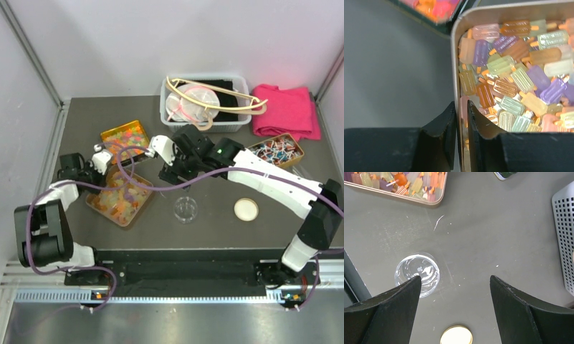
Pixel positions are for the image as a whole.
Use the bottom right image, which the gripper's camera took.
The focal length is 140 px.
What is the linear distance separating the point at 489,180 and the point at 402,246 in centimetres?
24.2

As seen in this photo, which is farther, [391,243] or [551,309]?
[391,243]

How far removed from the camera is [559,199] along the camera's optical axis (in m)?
0.31

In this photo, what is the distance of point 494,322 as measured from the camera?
390 mm

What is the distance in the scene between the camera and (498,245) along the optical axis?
34.6 centimetres

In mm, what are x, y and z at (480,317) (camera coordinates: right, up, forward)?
(59, -158, 379)

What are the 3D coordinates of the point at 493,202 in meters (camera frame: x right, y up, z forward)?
(0.080, 0.131, 0.322)

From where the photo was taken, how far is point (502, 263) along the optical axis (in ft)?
1.18

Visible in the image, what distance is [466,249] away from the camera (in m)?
0.33

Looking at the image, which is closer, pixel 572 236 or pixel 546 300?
pixel 572 236

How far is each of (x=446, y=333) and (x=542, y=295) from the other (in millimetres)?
290

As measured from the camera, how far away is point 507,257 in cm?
35.7

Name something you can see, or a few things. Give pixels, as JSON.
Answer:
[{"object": "empty clear jar", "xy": [418, 273]}]

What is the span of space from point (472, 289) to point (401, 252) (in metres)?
0.19

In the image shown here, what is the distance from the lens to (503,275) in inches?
14.40

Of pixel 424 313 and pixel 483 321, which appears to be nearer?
pixel 424 313

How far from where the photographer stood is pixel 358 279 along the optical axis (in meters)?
0.30

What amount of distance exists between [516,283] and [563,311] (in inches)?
13.38
